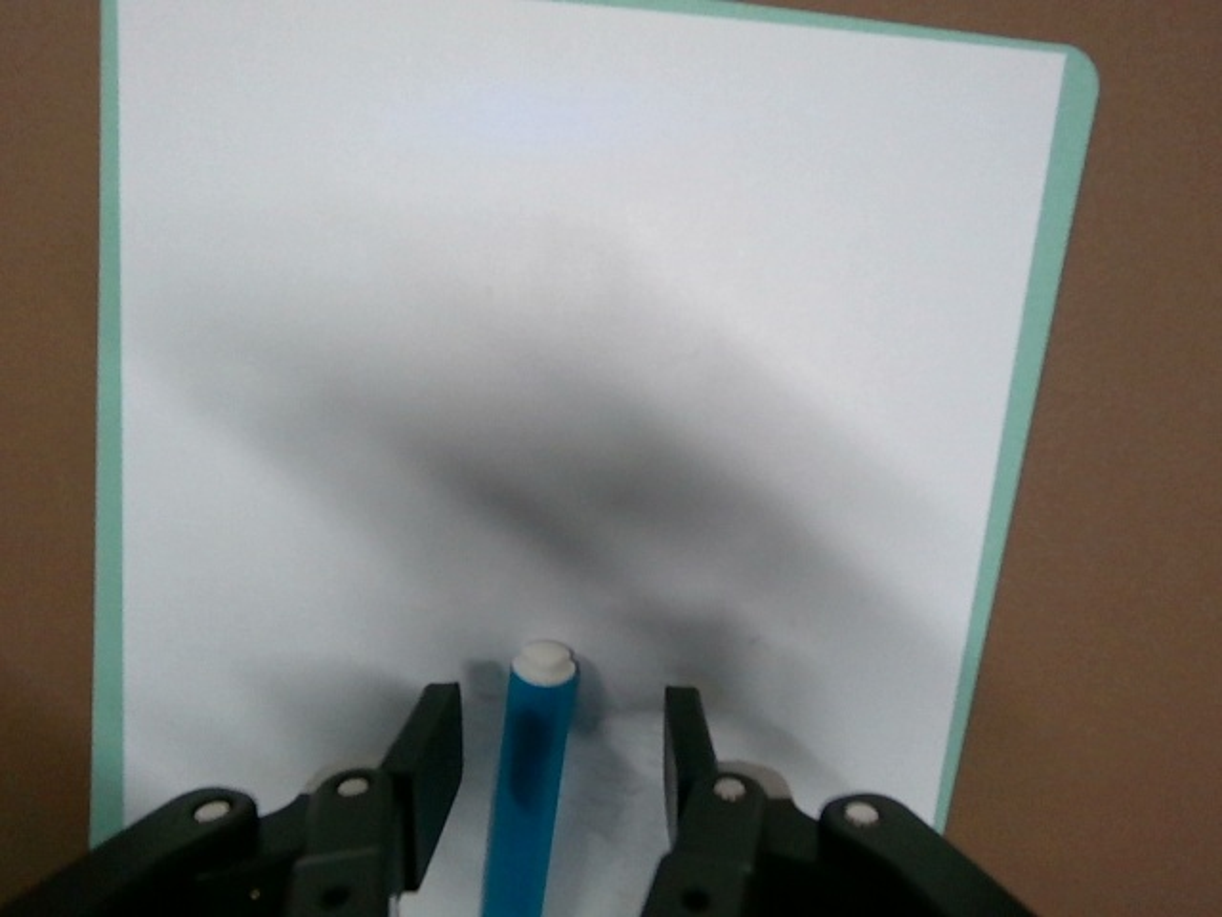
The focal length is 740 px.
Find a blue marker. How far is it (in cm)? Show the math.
Location: (541, 698)
Opposite edges: (499, 776), (557, 783)
Apparent span = √((557 - 499)² + (783 - 776)²) = 58 px
Real span ≈ 1.4 cm
Depth = focal length · real span / apparent span = 740 · 1.4 / 58 = 17.9 cm
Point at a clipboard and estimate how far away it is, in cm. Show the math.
Location: (663, 440)
Opposite edges: (99, 450), (1019, 464)
Apparent span = √((1019 - 99)² + (464 - 450)²) = 920 px
Real span ≈ 22.4 cm
Depth = focal length · real span / apparent span = 740 · 22.4 / 920 = 18.0 cm
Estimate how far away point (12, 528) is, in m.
0.183
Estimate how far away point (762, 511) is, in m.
0.179
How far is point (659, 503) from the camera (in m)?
0.179
